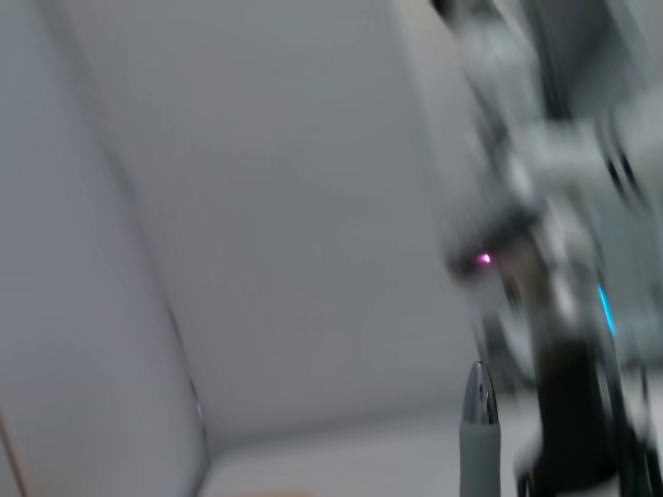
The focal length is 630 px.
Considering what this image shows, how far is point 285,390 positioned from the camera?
86.9cm

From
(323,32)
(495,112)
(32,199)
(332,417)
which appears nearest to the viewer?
(32,199)

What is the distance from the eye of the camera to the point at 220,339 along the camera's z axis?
2.826 ft

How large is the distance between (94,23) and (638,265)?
166.6 centimetres

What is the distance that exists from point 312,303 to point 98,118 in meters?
0.356

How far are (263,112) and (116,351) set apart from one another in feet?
1.077

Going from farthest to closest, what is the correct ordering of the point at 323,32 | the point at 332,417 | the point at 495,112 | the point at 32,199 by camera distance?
the point at 495,112, the point at 332,417, the point at 323,32, the point at 32,199

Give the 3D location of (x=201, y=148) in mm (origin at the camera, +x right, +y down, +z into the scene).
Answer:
(-154, -129, 792)

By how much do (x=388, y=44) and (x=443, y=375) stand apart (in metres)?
0.427

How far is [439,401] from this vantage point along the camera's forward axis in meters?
0.842

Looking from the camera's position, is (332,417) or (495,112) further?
(495,112)

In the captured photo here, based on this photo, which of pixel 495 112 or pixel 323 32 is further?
pixel 495 112

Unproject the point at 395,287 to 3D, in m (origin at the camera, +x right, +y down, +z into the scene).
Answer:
(0.092, 0.047, 0.818)

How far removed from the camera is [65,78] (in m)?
0.740

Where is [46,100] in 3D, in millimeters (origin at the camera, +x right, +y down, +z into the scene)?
(-295, -160, 675)

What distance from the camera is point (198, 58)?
0.761 metres

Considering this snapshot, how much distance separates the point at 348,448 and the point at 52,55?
0.579m

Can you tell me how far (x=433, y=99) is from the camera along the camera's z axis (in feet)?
8.088

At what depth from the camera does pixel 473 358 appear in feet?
2.722

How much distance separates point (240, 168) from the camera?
795 millimetres

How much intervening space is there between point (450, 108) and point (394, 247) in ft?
5.884

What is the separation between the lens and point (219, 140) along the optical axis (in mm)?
787

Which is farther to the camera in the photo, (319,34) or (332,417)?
(332,417)
